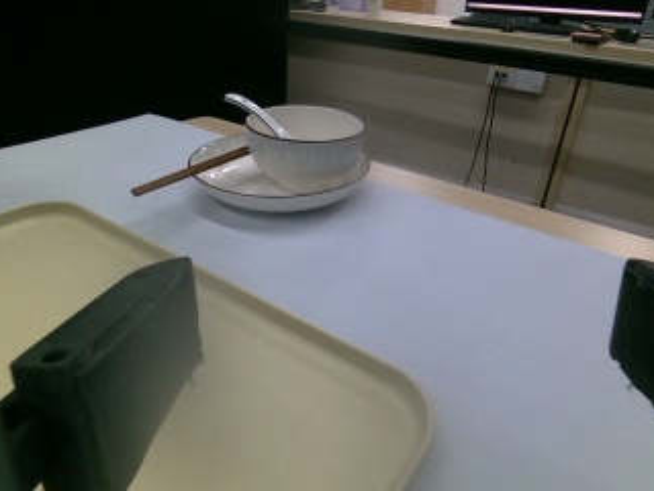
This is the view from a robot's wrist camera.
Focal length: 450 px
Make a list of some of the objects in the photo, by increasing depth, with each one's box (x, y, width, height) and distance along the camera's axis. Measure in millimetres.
- white bowl: [245, 104, 119, 88], 388 mm
- brown wooden chopstick: [131, 145, 118, 51], 401 mm
- white spoon: [225, 92, 67, 47], 437 mm
- white plate: [190, 135, 180, 78], 447 mm
- black keyboard: [503, 18, 77, 19], 1381 mm
- white power outlet: [486, 65, 60, 29], 1396 mm

